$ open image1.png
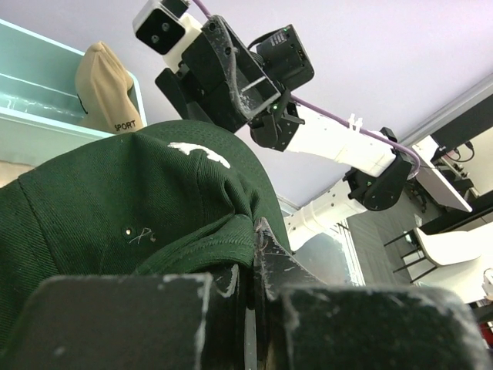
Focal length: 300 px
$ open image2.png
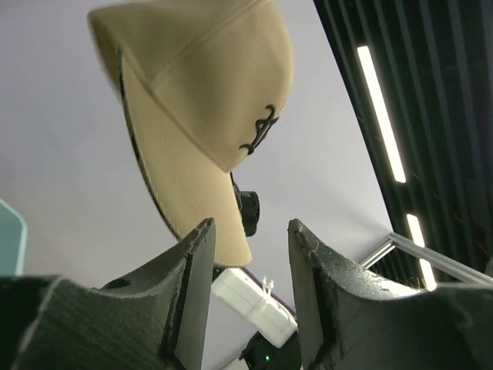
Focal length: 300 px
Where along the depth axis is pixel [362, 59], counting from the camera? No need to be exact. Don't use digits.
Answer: Two hundred thirty-eight centimetres
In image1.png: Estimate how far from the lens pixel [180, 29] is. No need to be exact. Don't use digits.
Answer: Thirty centimetres
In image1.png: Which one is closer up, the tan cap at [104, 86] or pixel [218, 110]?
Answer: Pixel [218, 110]
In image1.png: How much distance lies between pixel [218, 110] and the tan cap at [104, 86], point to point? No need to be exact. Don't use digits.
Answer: Twenty-nine centimetres
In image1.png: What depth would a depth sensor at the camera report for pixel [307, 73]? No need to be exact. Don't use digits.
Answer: Thirty-eight centimetres
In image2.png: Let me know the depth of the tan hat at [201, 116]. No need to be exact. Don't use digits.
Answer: Twenty centimetres
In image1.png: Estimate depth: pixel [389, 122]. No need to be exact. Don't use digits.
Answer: Eighty-five centimetres
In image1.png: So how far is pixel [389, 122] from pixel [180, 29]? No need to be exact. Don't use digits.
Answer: Seventy-two centimetres
